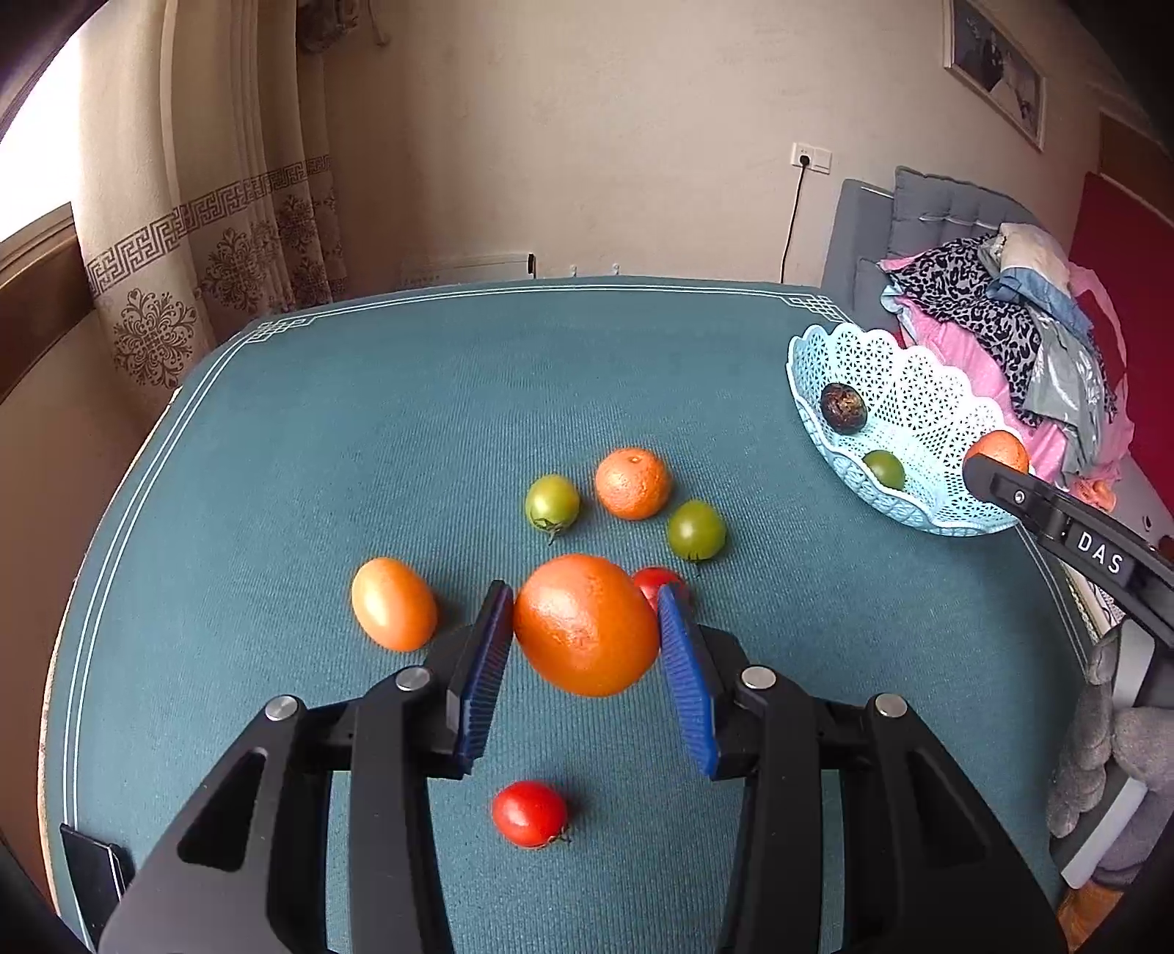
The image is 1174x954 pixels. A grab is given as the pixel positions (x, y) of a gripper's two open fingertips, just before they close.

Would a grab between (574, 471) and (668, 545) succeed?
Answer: No

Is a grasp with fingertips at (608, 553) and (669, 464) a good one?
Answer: Yes

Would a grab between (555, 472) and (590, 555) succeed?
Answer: Yes

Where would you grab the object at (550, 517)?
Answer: [[511, 476], [597, 560]]

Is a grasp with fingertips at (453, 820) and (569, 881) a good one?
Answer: No

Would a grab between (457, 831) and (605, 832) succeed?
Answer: Yes

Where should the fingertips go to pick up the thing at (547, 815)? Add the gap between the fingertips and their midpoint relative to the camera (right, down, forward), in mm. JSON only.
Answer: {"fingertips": [[529, 757], [532, 871]], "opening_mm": 50, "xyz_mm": [-20, 129, 140]}

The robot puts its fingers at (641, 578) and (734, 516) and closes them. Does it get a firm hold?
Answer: Yes

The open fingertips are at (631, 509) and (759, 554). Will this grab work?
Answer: No

